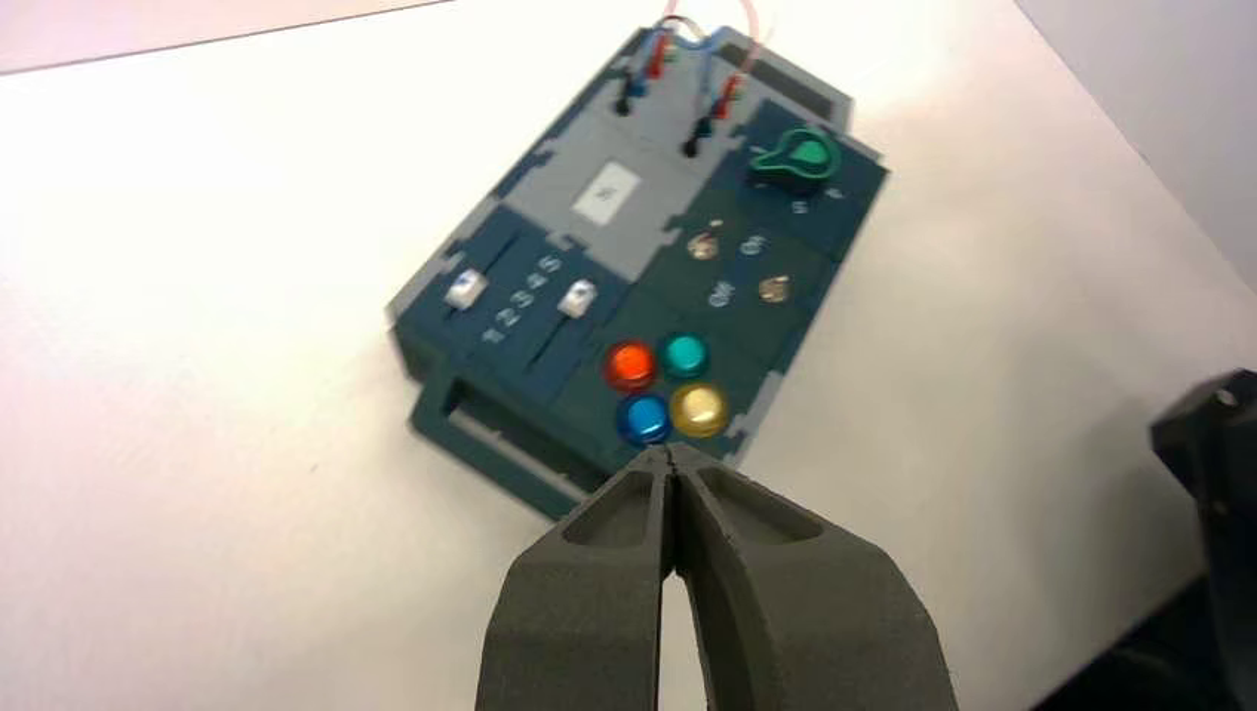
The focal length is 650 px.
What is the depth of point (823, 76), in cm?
62.4
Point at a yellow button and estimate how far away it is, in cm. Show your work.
Location: (695, 408)
Opposite edges: (673, 419), (724, 402)
Apparent size = sqrt((724 - 673)**2 + (419 - 402)**2) = 54 px
Real size ~ 3.1 cm
Distance from the camera = focal length * real size / apparent size = 650 * 3.1 / 54 = 37.3 cm
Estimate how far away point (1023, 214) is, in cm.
60.6
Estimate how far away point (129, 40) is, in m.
0.488
